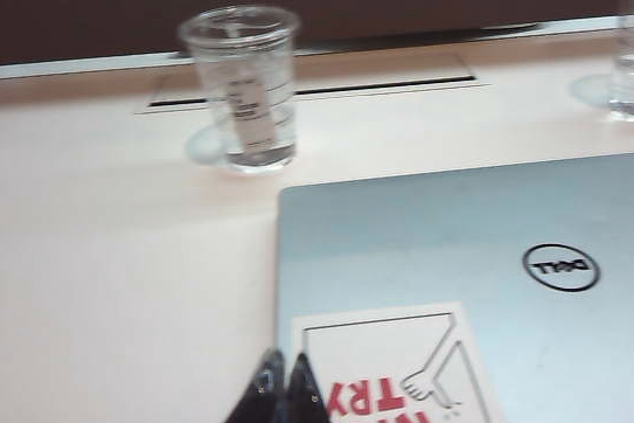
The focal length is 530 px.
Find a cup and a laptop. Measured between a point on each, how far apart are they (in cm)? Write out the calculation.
Cup: at (241, 44), depth: about 39.1 cm
Laptop: at (570, 258), depth: about 30.9 cm
Offset across the image: about 25.1 cm
Depth offset = 39.1 - 30.9 = 8.2 cm
Total distance = sqrt(offset across the image^2 + depth offset^2) = sqrt(25.1^2 + 8.2^2) = 26.4 cm
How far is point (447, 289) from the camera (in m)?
0.294
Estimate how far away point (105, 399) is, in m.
0.269
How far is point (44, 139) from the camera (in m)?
0.540
